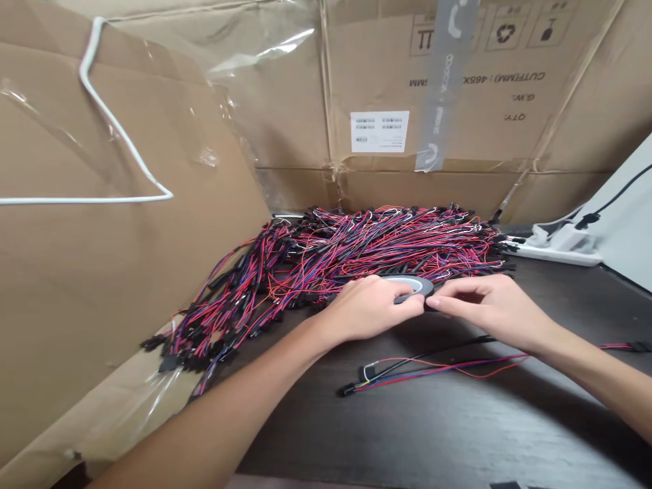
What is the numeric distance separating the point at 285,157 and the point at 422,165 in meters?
0.283

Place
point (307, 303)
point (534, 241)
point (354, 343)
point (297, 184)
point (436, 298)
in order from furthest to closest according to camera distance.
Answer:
point (297, 184)
point (534, 241)
point (307, 303)
point (354, 343)
point (436, 298)

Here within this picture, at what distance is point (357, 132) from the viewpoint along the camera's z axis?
0.382 meters

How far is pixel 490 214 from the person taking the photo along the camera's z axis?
44.0 cm

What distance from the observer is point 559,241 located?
0.327 meters

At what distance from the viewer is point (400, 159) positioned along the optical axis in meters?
0.389

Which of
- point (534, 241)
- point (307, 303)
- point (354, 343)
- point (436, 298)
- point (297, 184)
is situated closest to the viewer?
point (436, 298)

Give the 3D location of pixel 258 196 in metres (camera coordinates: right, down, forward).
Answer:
(-0.142, -0.140, 0.490)

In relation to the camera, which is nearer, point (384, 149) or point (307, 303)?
point (307, 303)

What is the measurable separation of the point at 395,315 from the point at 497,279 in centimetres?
10.7

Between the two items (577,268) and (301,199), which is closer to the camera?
(577,268)

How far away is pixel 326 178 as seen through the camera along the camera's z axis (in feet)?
1.577

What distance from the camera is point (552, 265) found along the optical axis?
338mm

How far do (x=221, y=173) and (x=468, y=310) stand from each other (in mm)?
414

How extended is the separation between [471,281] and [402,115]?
36.5 centimetres

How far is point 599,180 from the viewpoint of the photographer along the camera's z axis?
0.337m

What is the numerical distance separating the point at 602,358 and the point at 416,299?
0.141m

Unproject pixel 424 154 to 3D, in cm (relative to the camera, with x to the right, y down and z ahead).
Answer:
(18.4, -22.1, 37.2)

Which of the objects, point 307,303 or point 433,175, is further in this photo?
point 433,175

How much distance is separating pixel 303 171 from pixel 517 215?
48.3cm

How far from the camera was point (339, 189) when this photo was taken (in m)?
0.491

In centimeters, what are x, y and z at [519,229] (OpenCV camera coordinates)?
(45.0, -4.7, 43.8)

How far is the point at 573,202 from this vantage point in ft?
1.227
